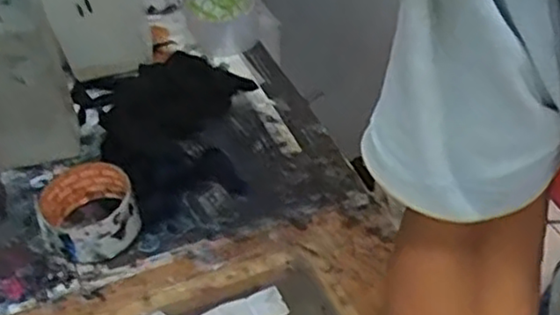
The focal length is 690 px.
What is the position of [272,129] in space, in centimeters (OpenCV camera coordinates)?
(-0.8, -2.8, 70.4)

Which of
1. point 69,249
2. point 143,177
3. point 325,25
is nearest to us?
point 69,249

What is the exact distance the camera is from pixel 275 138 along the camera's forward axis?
0.697m

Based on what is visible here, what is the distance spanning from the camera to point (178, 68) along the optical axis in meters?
0.765

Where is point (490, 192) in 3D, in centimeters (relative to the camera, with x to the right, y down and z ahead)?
(10.4, 1.7, 34.2)

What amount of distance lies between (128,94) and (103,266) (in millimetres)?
231

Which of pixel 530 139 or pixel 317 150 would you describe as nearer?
pixel 530 139

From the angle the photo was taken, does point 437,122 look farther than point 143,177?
No

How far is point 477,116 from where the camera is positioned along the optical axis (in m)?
0.319

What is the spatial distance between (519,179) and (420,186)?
4.7cm

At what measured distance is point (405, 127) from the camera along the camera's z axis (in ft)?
1.156

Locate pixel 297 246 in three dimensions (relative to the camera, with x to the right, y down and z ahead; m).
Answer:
(0.015, 0.076, 0.584)

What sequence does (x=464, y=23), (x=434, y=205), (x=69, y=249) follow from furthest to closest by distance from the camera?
(x=69, y=249) → (x=434, y=205) → (x=464, y=23)

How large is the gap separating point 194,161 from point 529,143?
16.00 inches

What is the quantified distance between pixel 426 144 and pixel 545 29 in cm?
8.1

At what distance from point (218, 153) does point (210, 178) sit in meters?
0.035

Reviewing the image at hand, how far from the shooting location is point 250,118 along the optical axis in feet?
2.358

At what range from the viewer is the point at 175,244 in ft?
1.958

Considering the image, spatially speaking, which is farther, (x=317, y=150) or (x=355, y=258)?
(x=317, y=150)

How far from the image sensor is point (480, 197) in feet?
1.132

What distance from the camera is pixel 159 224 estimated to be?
61.3cm

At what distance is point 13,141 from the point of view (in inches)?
25.18

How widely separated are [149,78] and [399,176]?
0.450m
